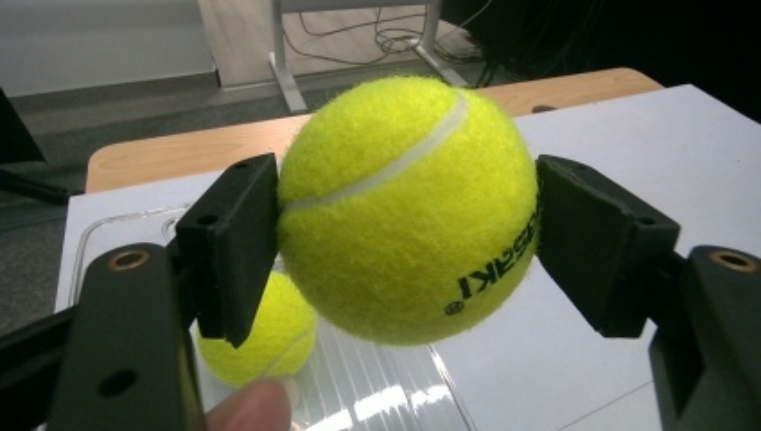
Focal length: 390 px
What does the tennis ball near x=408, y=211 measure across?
Around 2.1 inches.

